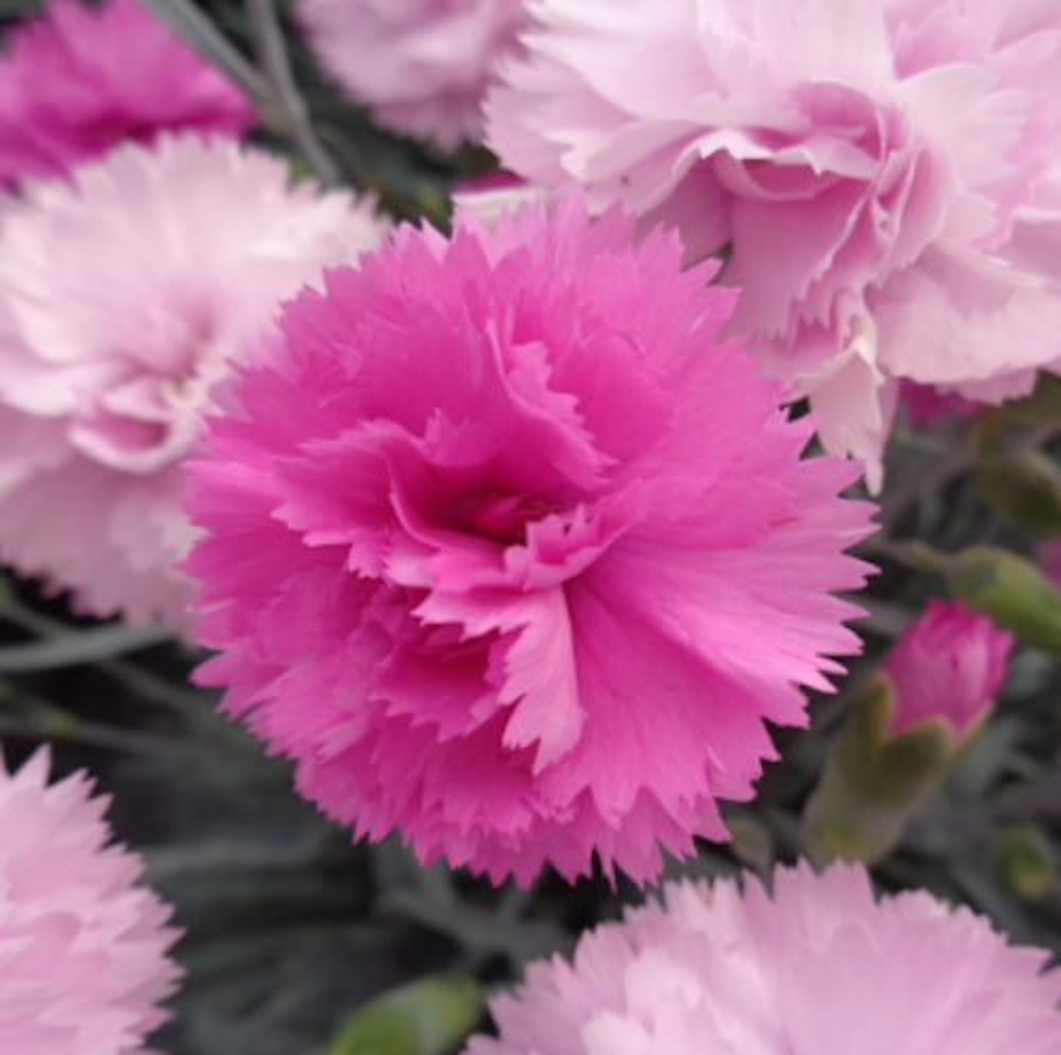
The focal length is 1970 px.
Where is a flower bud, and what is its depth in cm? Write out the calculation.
Pixel: (905, 731)
Edges: (824, 858), (981, 614)
Size in the image = sqrt((981 - 824)^2 + (858 - 614)^2) = 290 px
Actual size ≈ 2.2 cm
Depth = focal length * actual size / size in the image = 1970 * 2.2 / 290 = 14.9 cm
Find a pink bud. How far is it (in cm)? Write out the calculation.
Pixel: (947, 667)
Edges: (894, 733), (985, 616)
Size in the image = sqrt((985 - 894)^2 + (733 - 616)^2) = 148 px
Actual size ≈ 1.1 cm
Depth = focal length * actual size / size in the image = 1970 * 1.1 / 148 = 14.6 cm
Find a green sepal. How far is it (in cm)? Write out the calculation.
Pixel: (877, 777)
Edges: (822, 860), (934, 716)
Size in the image = sqrt((934 - 822)^2 + (860 - 716)^2) = 182 px
Actual size ≈ 1.4 cm
Depth = focal length * actual size / size in the image = 1970 * 1.4 / 182 = 15.2 cm
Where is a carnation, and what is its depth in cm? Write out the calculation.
Pixel: (518, 548)
Edges: (340, 274), (709, 835)
Size in the image = sqrt((709 - 340)^2 + (835 - 274)^2) = 671 px
Actual size ≈ 4.0 cm
Depth = focal length * actual size / size in the image = 1970 * 4.0 / 671 = 11.7 cm
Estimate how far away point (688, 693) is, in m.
0.12
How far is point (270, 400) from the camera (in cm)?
12.0
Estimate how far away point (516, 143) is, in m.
0.13
